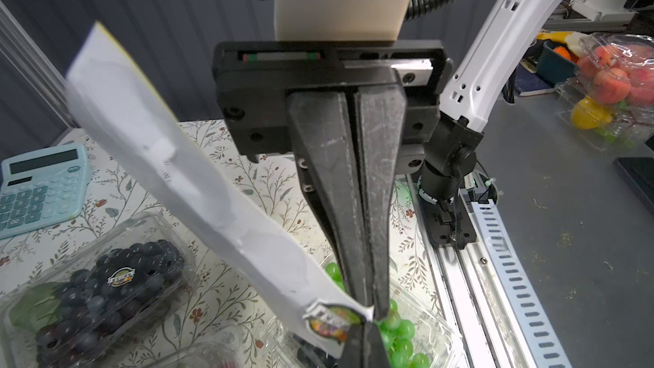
Operator: Which way, and how far, should the hand shift sideways to be centered on the small round label seen at (123, 275)? Reply in plain English.
Robot: Measured sideways from the fingers, the position of the small round label seen at (123, 275) is 10.7 inches to the left.
Operator: Along the approach axis only, how far from the fingertips to the small round label seen at (123, 275)? Reply in plain English.
Robot: Ignoring sideways offset, the small round label seen at (123, 275) is ahead of the fingertips along the tool axis by 6.7 inches.
